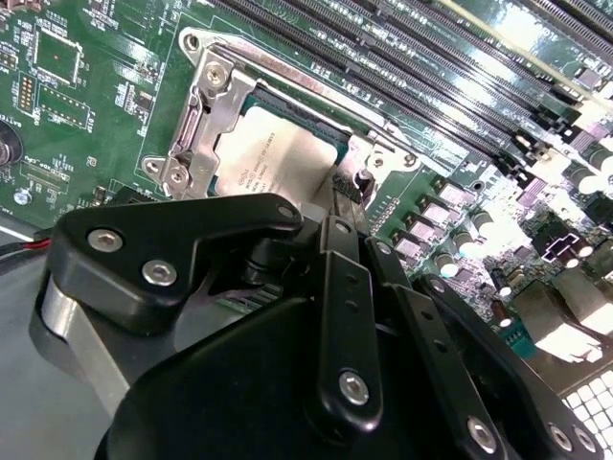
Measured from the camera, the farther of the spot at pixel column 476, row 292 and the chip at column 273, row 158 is the spot at pixel column 476, row 292.
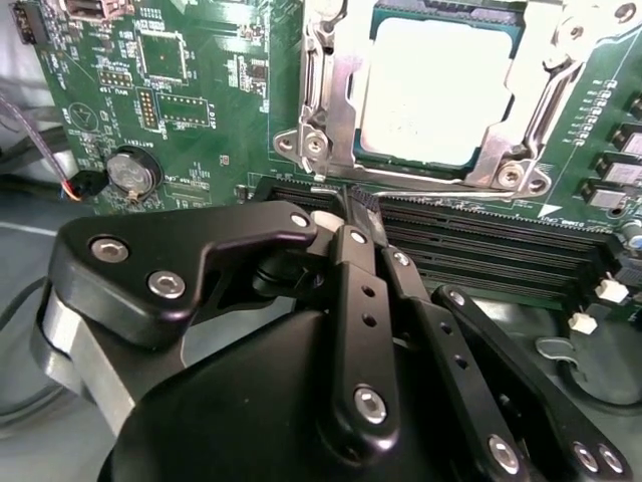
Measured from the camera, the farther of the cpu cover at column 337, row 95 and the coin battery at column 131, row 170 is the coin battery.
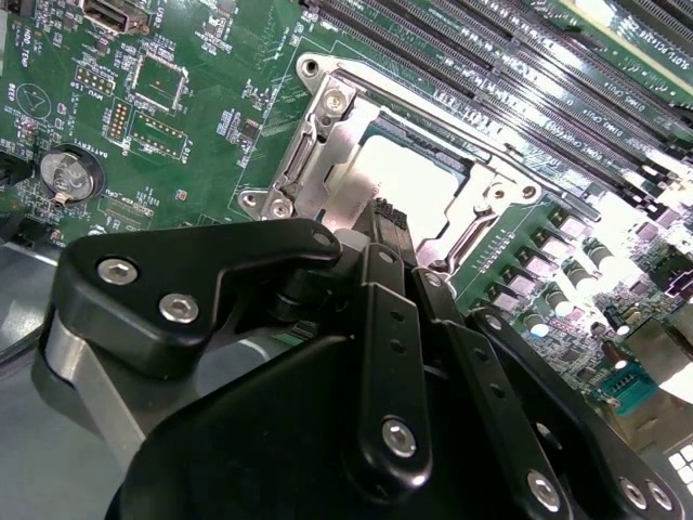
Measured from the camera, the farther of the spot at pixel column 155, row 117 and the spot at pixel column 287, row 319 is the spot at pixel column 155, row 117.
